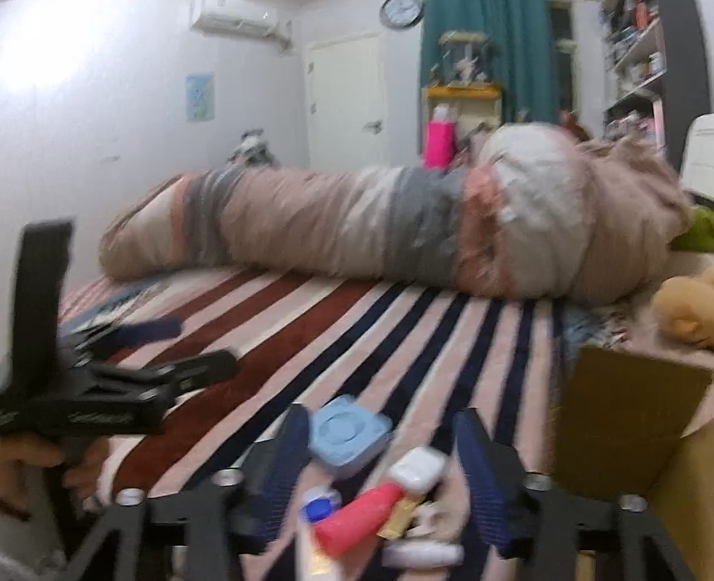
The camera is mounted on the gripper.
**Question:** The spot at (x=444, y=97) and the spot at (x=529, y=263): distance, in mm?
**Answer:** I'd say 2560 mm.

**Question:** how far between the spot at (x=618, y=287) and the spot at (x=244, y=220)
Use mm.
**Answer:** Straight line: 840 mm.

**Question:** Depth estimate for the spot at (x=618, y=287), please. Use mm.
**Answer:** 548 mm.

**Question:** how far away is the spot at (x=122, y=116) from the spot at (x=656, y=375)
Use mm.
**Answer:** Straight line: 2729 mm.

**Question:** farther from camera: the spot at (x=529, y=263) than the spot at (x=122, y=116)? Write 1 for yes and 0 for no.
**Answer:** 0

**Question:** How far is the spot at (x=341, y=229) from where the picture was taken, in mm?
**Answer:** It's about 711 mm away.

